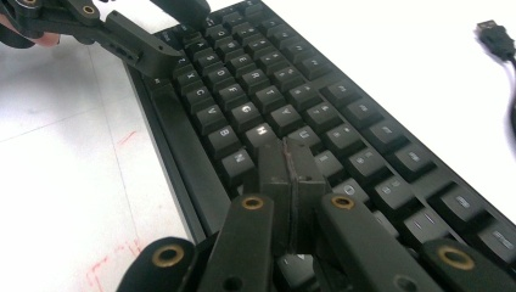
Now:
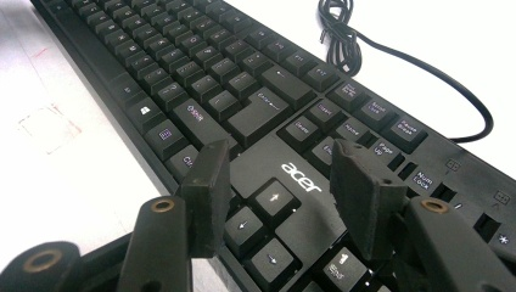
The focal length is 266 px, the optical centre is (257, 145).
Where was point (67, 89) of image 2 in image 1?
[156, 215]
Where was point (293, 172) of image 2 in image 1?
out of view
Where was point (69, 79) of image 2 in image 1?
[160, 196]
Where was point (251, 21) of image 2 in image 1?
[435, 163]
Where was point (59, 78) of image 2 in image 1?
[146, 190]
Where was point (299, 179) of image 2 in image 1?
out of view
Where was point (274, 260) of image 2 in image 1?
out of view
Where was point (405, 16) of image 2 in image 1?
out of view
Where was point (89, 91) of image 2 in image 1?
[184, 228]
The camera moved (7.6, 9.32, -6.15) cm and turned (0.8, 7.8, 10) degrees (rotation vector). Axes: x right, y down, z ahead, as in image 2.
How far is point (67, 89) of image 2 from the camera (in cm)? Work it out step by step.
Match in image 1: (156, 215)
Lens distortion: small
Without the rotation = (156, 215) rotated by (-0.8, -7.8, -10) degrees = (127, 244)
Parallax in y = 244 − 89 = 155 px
Pixels from centre = 244 − 145 = 99 px
Depth = (focal length × move down − pixels from centre × move ahead) ÷ parallax = (266 × 9.32 − 99 × (-6.15)) ÷ 155 = (2479.12 − (-608.85)) ÷ 155 = 3087.97 ÷ 155 = 19.9 cm
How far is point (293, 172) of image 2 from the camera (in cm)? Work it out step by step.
Match in image 1: out of view, so can't triangulate
Estimated depth ≈ 13.3 cm
